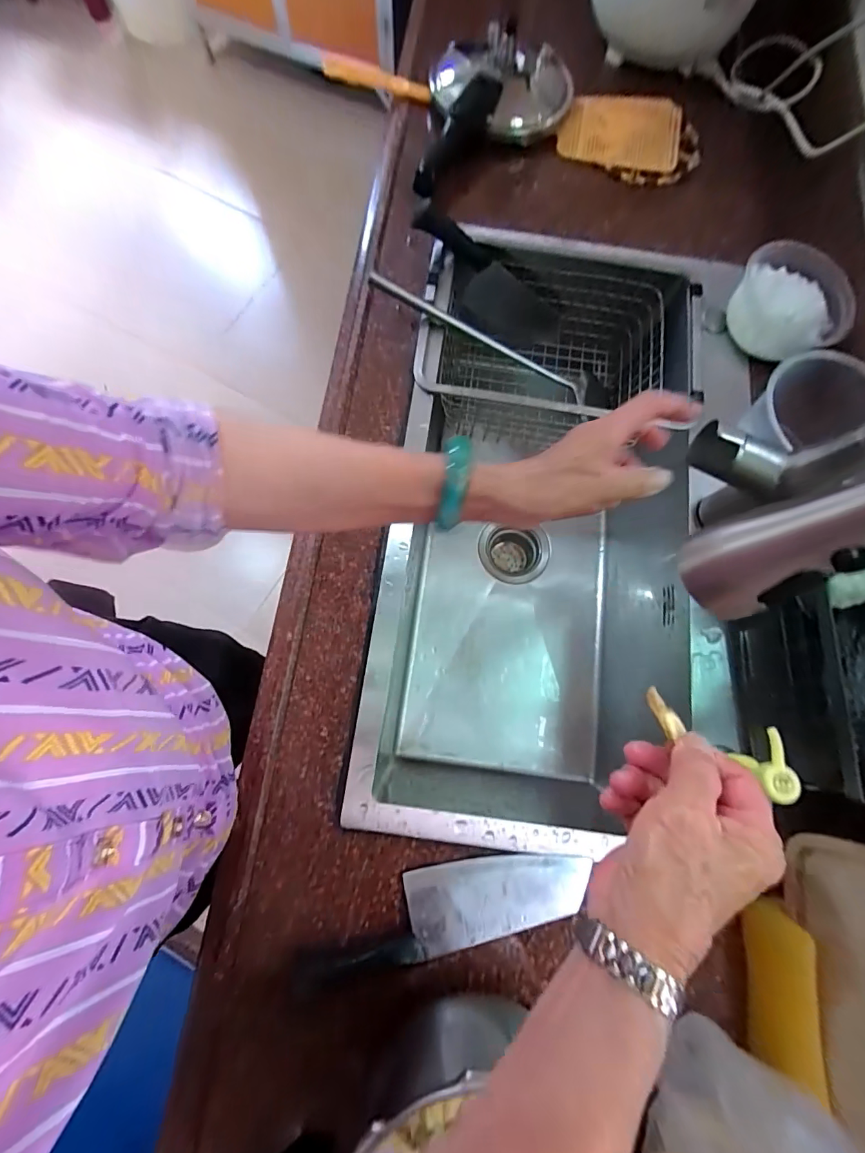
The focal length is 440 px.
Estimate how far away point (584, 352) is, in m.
0.541
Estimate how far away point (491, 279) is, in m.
0.607
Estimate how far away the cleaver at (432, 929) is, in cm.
39.1
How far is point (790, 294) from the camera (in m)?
0.503
